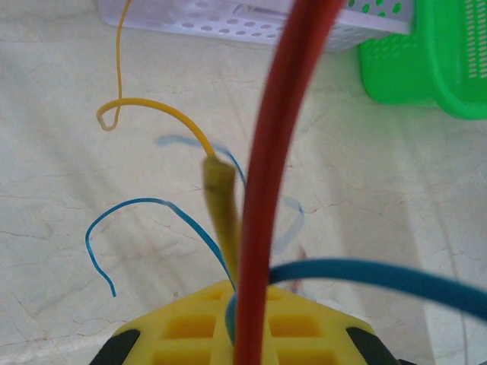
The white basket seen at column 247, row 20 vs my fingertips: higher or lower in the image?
Higher
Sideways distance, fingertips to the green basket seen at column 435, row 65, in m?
Right by 0.158 m
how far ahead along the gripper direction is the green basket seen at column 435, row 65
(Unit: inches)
Around 7.4 in
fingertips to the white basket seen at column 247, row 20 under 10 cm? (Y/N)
N
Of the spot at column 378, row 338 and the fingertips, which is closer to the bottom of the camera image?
The spot at column 378, row 338
